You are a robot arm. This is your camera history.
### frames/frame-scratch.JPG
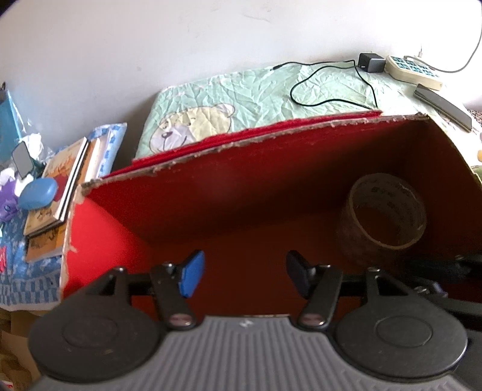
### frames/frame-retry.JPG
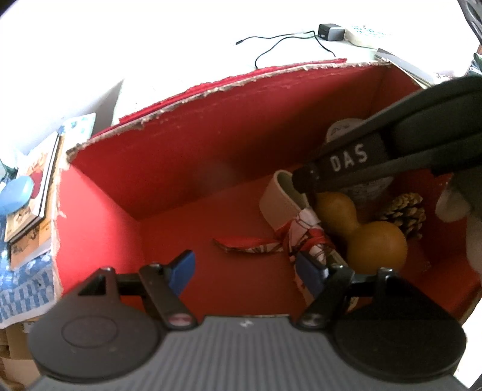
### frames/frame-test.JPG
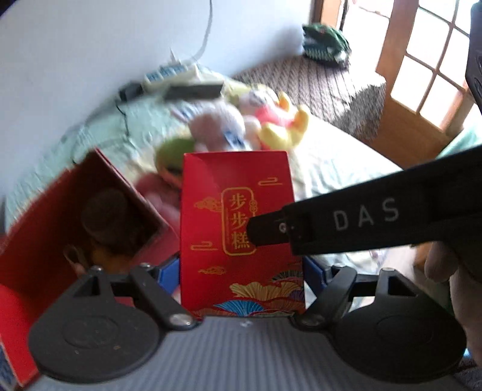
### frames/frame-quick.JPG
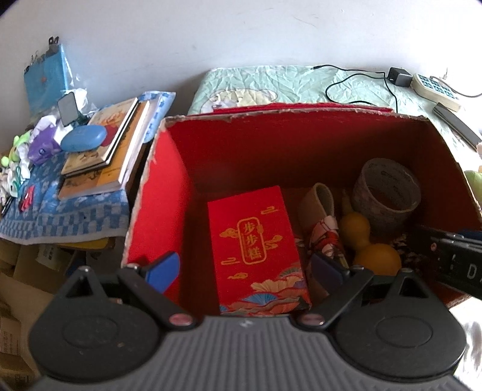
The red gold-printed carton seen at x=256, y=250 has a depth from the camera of 20.9 centimeters.
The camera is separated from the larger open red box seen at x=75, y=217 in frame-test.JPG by 27.6 centimeters.
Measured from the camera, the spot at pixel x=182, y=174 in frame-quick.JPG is 24.7 centimeters away.
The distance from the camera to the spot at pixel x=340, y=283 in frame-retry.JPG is 8.3 centimeters.
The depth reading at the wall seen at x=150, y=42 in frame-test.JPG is 52.7 centimeters.
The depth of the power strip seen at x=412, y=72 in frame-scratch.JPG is 36.5 centimeters.
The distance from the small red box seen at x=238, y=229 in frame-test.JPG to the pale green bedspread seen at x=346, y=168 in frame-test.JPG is 33.6 centimeters.
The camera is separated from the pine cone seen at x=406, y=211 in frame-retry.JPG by 16.7 centimeters.
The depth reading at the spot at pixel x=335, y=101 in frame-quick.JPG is 40.8 centimeters.
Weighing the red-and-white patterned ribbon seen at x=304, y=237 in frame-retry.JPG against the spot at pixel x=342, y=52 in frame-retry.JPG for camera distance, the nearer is the red-and-white patterned ribbon seen at x=304, y=237 in frame-retry.JPG.
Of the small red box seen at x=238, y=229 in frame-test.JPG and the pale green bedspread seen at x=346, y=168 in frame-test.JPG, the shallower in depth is the small red box.
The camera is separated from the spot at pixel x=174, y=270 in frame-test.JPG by 12.1 centimeters.
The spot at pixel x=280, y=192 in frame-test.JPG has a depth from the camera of 14.0 centimeters.
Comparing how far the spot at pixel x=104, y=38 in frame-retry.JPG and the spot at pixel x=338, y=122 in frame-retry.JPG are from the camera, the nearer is the spot at pixel x=338, y=122 in frame-retry.JPG.
